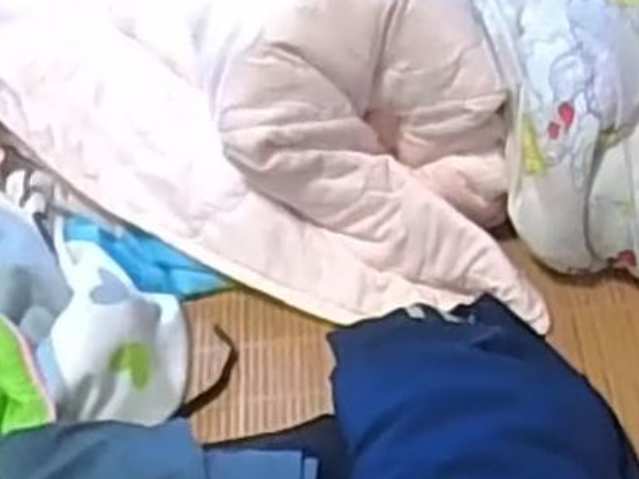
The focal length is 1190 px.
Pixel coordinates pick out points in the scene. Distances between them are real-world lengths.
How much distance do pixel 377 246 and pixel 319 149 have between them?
0.297 feet

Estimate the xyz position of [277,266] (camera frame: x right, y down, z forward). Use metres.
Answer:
(-0.030, 0.021, 0.925)

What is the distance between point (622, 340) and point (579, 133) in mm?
167

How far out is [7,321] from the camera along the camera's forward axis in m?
0.844

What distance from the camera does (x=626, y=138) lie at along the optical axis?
32.77 inches

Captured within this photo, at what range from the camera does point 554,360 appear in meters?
0.825

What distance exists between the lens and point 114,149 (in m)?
0.964

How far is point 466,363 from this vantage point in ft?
2.602

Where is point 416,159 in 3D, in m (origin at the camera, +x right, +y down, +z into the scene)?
(0.076, -0.061, 0.918)

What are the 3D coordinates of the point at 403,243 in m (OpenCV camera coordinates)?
(0.066, 0.003, 0.914)

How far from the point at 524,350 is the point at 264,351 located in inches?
8.10

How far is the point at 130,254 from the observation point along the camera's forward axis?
954 millimetres

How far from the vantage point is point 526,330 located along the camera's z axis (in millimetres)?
870

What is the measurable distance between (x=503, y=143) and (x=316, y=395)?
0.235 metres

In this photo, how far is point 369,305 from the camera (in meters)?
0.920

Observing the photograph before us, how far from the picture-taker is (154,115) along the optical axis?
974 mm
